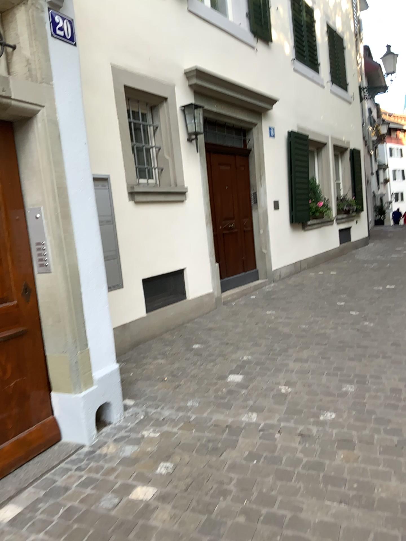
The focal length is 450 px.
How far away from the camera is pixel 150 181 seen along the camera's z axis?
185 inches

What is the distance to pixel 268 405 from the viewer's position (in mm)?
2910

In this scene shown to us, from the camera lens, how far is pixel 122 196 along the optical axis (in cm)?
420

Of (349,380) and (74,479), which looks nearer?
(74,479)

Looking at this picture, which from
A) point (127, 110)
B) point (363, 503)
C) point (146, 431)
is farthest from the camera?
point (127, 110)

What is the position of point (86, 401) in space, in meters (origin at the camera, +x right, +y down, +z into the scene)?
(-0.67, 0.79, 2.62)

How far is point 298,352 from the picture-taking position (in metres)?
3.88

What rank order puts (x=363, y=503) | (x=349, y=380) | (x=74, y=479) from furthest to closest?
(x=349, y=380)
(x=74, y=479)
(x=363, y=503)

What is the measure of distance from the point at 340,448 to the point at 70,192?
2027 millimetres

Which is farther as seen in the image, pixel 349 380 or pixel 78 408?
pixel 349 380

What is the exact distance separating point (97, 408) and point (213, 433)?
76 centimetres

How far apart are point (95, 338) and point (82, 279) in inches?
14.5

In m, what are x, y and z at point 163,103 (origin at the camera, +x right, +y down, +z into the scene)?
(-0.43, -1.77, 4.97)

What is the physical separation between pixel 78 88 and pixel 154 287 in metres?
2.43

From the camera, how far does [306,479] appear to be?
6.88 ft

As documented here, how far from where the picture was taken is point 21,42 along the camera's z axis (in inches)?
93.2

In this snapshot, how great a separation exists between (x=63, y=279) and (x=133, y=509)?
4.06 ft

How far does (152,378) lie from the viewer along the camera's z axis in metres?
3.54

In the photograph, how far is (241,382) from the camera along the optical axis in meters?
3.32

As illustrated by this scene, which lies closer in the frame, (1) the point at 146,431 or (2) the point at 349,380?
(1) the point at 146,431

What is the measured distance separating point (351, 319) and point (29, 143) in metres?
3.70

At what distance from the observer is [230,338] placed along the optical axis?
4.41 meters

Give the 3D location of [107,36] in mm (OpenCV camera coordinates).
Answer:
(-866, -2105, 4156)
